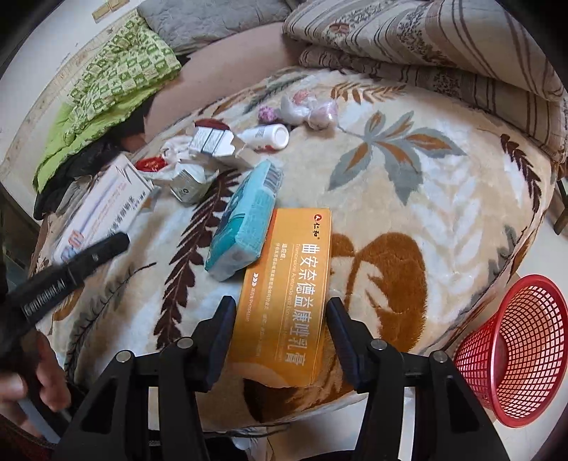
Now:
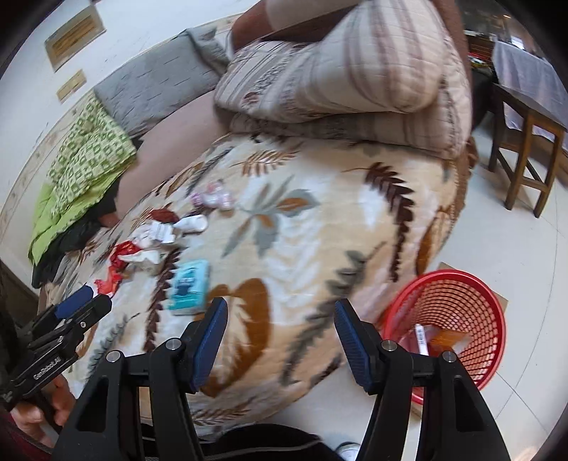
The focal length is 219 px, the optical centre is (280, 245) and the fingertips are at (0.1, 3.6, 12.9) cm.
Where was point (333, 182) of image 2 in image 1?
[471, 136]
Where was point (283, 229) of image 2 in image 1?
[428, 171]
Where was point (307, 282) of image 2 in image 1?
[472, 257]
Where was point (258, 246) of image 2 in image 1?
[395, 184]
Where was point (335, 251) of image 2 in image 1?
[495, 222]
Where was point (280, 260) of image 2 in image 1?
[436, 213]
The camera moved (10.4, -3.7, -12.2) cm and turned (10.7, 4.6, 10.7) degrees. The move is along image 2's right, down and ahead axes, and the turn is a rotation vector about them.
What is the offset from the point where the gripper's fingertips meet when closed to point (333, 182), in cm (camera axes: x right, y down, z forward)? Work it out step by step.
Match in image 1: (471, 136)
Lens distortion: too large to triangulate
Depth by eye ≈ 31.9 cm
Right of the camera ≈ 8.2 cm
Down from the camera ≈ -9.6 cm
From the fingertips = (right, down, depth) - fingertips = (8.2, -9.6, 31.9) - (0.1, 3.6, 12.9) = (8.1, -13.2, 19.0) cm
Between the fingers? no
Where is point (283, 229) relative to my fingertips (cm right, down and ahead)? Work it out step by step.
Match in image 1: (428, 171)
Lens distortion: too large to triangulate
Depth by eye ≈ 29.7 cm
Right of the camera = (x - centre x) · depth / focal length = (283 - 280) · 29.7 / 219 = 0.4 cm
Down from the camera = (y - centre y) · depth / focal length = (229 - 245) · 29.7 / 219 = -2.2 cm
From the fingertips = (right, down, depth) - fingertips = (0.4, -2.2, 29.7) - (0.1, 3.6, 12.9) = (0.3, -5.8, 16.8) cm
Between the fingers? no
